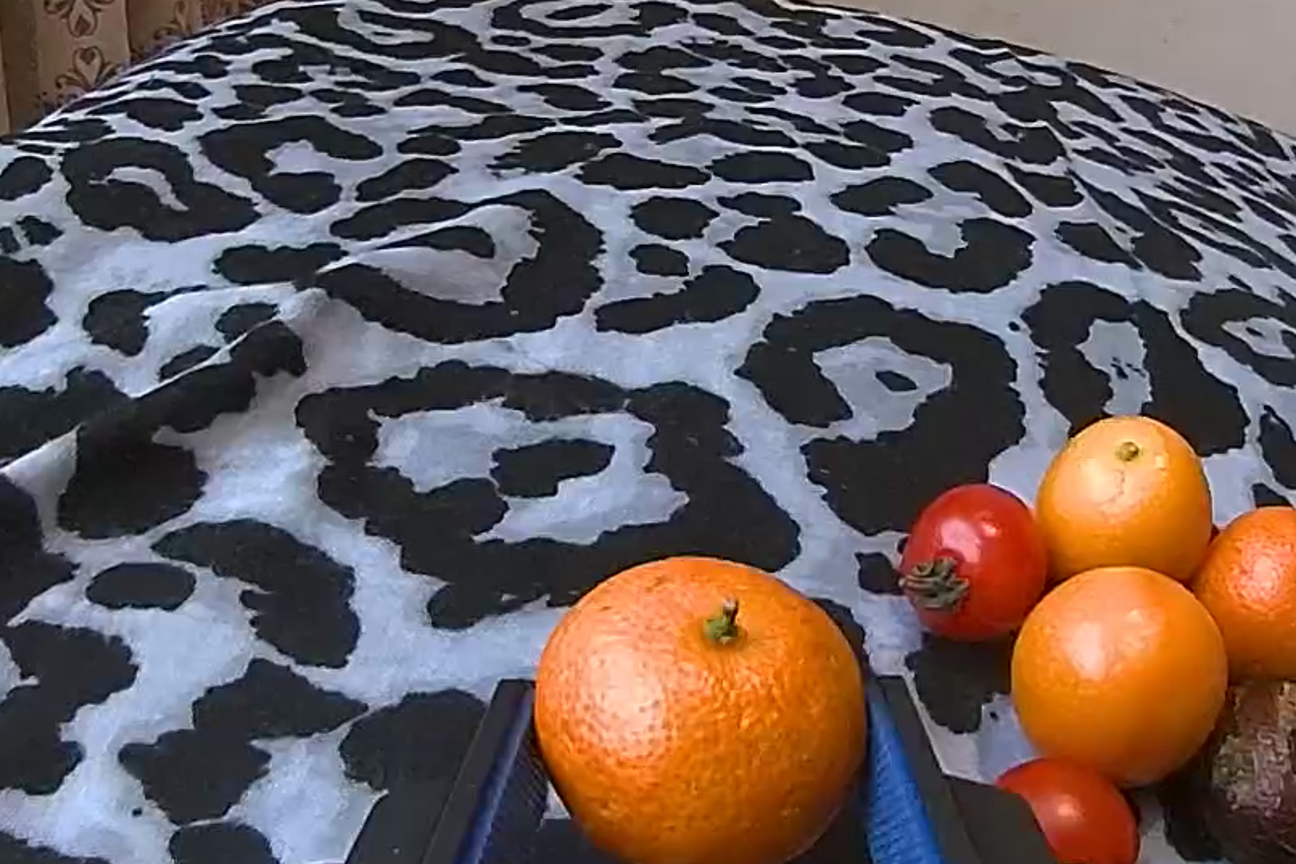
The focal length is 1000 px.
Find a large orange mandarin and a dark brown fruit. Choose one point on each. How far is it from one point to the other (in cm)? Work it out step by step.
Large orange mandarin: pixel (696, 700), depth ≈ 10.3 cm
Dark brown fruit: pixel (1287, 787), depth ≈ 14.2 cm
Gap across the image ≈ 10.6 cm
Depth gap = 14.2 - 10.3 = 3.9 cm
Total distance = √(gap across the image² + depth gap²) = √(10.6² + 3.9²) = 11.3 cm
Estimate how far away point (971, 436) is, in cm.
22.7
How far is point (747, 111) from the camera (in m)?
0.346
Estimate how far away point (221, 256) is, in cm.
22.3
